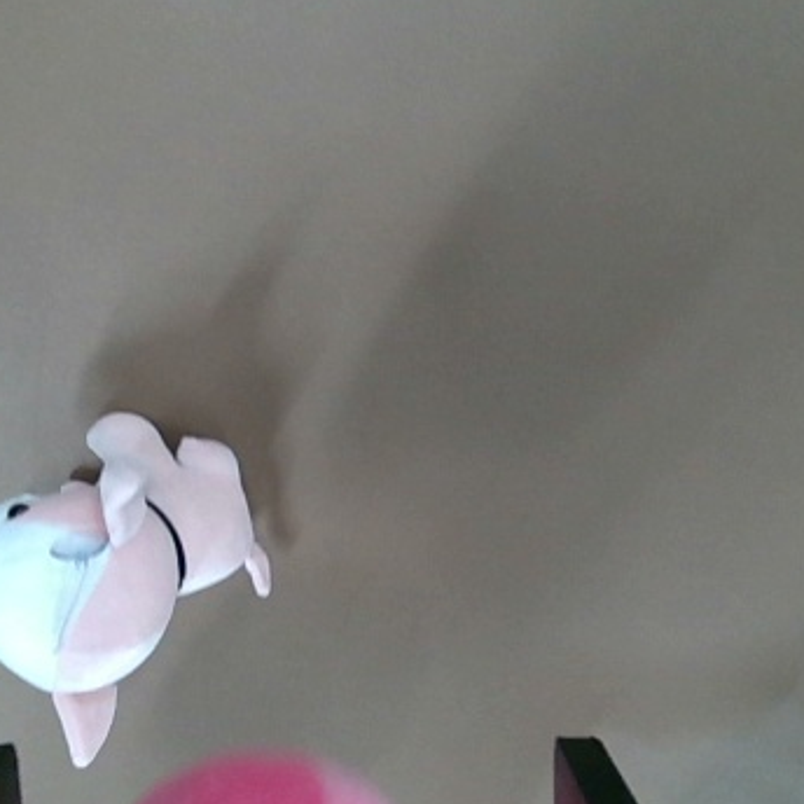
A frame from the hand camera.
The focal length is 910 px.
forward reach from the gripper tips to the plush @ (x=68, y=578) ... 10.2 inches.
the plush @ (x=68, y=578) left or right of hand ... Left.
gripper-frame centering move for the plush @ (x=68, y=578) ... Left 4.6 inches, then down 1.7 inches.
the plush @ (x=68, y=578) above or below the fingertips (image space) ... Above.
